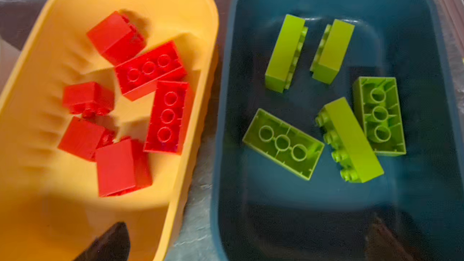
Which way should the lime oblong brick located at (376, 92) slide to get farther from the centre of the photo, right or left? right
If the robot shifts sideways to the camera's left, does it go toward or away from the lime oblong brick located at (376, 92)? away from
